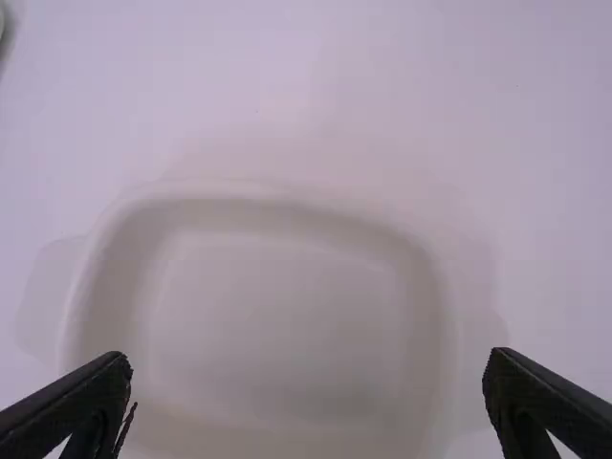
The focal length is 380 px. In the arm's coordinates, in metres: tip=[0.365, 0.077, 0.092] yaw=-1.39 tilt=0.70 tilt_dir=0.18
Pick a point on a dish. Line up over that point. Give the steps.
Dish: at (278, 205)
Where the gripper would land: (310, 346)
Gap right in the picture: about -0.016 m
Gap up in the picture: about 0.075 m
Picture right, in the arm's axes = (cos(yaw), sin(yaw)) = (cos(-1.39), sin(-1.39)) = (0.180, -0.984)
Picture up, in the arm's axes = (-sin(yaw), cos(yaw)) = (0.984, 0.180)
Move = gap right * picture right + gap up * picture up = -0.016 * (0.180, -0.984) + 0.075 * (0.984, 0.180) = (0.071, 0.029) m
Target = tip + move = (0.365, 0.077) + (0.071, 0.029) = (0.436, 0.106) m
Distance to move = sqrt(0.071^2 + 0.029^2) = 0.077 m
Lined up before moving (within 0.02 m)? 0.077 >= 0.02, so no
